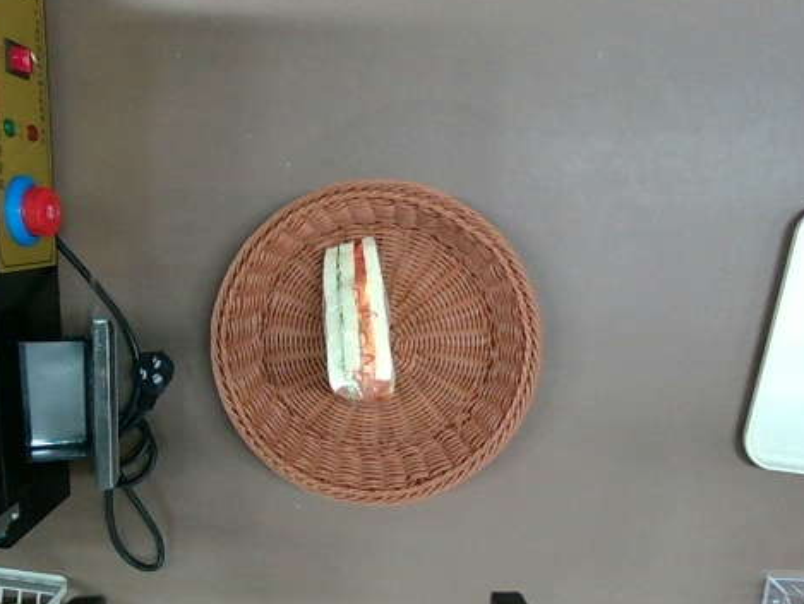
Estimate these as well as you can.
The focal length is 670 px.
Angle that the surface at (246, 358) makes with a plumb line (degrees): 38
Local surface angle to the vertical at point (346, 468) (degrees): 44
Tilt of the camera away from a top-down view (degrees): 7
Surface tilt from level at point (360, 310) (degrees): 42
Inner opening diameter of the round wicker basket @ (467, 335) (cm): 27.3
